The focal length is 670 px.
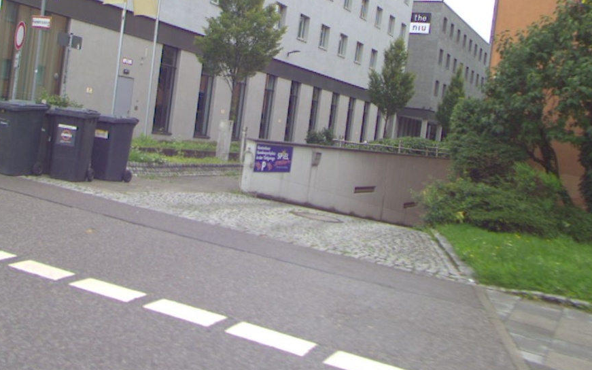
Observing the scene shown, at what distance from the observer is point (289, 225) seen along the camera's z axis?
8.64 metres

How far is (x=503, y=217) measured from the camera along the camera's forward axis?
35.5ft

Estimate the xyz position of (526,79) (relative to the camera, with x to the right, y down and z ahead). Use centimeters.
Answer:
(383, -171, 1160)

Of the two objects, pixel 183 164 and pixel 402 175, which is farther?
pixel 402 175

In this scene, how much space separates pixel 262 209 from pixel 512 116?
481cm

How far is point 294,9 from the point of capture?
38319 mm

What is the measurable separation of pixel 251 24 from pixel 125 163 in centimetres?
1005

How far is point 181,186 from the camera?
11289mm

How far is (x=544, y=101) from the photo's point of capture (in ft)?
38.5

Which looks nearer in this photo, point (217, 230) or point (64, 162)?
point (217, 230)

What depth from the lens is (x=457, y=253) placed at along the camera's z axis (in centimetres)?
816

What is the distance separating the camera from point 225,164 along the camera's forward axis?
53.3 feet

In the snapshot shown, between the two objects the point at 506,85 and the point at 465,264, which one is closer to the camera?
the point at 465,264

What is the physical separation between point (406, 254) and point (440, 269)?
654mm

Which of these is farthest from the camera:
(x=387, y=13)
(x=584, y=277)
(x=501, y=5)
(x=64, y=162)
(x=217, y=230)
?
(x=387, y=13)

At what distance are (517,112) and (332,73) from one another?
110 ft

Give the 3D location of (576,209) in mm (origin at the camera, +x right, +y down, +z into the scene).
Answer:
(4672, 372, 11929)

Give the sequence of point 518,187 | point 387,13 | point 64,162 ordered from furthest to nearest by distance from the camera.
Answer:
point 387,13 → point 518,187 → point 64,162

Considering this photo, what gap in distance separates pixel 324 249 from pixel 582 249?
4400mm

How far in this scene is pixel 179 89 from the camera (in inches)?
1161

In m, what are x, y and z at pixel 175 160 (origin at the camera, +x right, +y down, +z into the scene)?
(-2.66, -0.51, 14.54)

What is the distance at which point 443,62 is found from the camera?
230 feet

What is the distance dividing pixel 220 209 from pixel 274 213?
2.75ft
